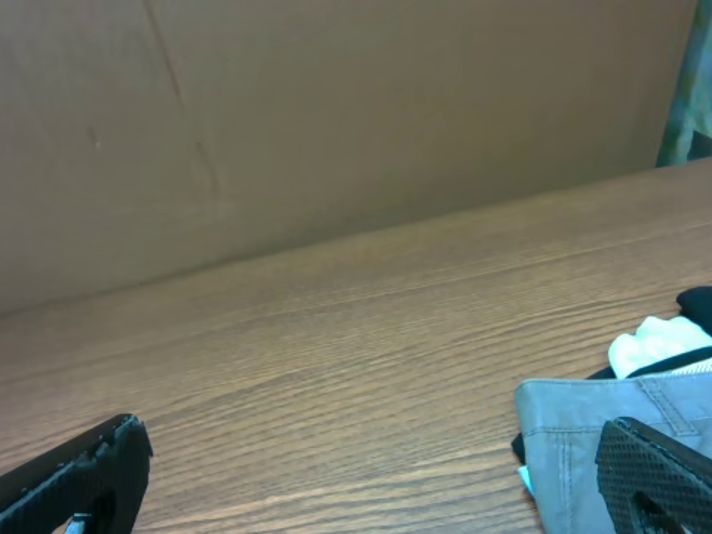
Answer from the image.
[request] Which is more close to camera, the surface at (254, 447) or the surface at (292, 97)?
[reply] surface at (254, 447)
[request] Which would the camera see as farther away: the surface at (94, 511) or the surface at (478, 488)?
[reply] surface at (478, 488)
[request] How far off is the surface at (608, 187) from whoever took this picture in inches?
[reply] 23.8
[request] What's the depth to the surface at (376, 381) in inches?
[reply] 15.0
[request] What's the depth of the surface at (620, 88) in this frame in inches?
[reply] 25.3
